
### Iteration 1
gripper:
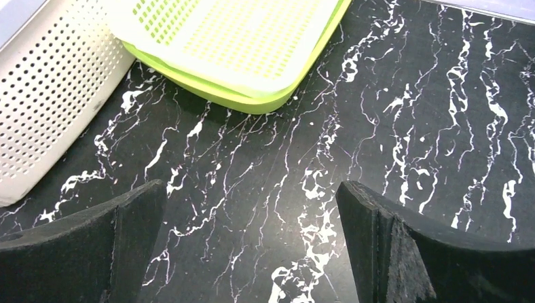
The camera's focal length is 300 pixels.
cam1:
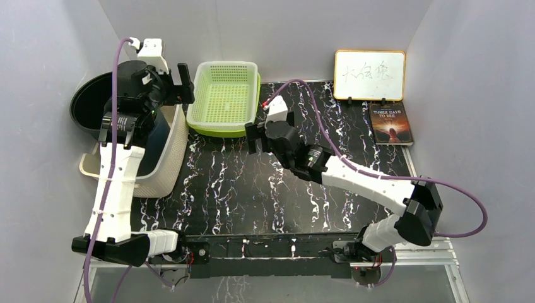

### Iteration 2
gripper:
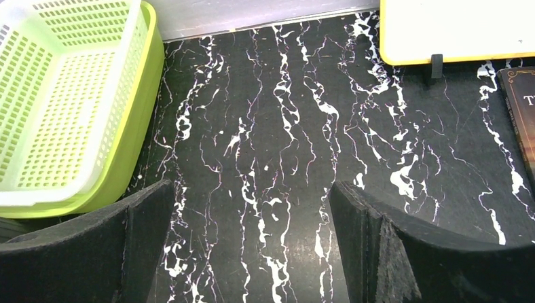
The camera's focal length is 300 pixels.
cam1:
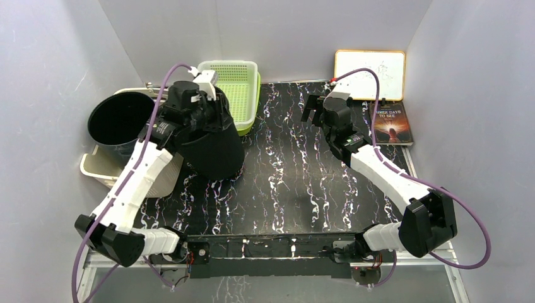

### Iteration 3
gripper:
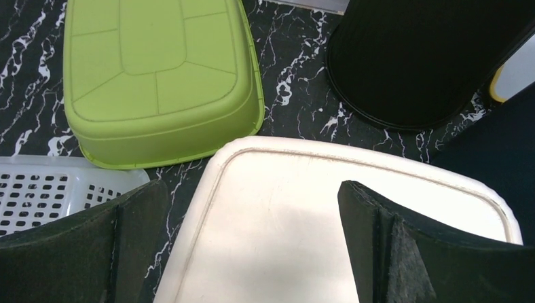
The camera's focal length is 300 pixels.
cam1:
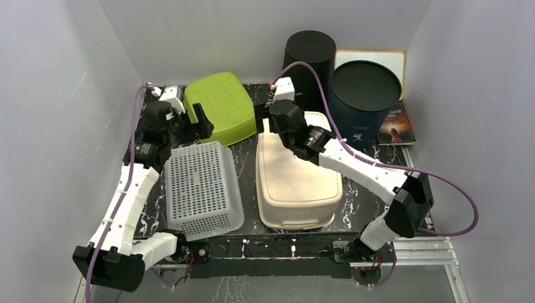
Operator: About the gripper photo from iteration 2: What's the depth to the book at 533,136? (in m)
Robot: 0.347 meters
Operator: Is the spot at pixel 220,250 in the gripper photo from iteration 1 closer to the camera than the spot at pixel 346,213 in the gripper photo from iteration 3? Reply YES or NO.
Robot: NO
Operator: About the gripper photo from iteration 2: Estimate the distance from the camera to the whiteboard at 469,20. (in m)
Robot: 0.372 meters
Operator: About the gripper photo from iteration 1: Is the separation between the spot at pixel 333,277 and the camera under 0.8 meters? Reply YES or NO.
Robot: YES
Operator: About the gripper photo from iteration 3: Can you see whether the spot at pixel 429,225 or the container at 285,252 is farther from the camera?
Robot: the container at 285,252
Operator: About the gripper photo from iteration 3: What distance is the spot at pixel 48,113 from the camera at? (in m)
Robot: 0.446 meters
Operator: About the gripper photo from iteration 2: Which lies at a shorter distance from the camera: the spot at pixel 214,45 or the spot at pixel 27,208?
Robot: the spot at pixel 27,208
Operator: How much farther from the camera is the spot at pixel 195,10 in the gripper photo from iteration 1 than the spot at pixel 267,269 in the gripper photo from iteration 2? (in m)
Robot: 0.142 meters
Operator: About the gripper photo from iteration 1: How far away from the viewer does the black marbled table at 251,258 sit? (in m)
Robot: 0.367 meters
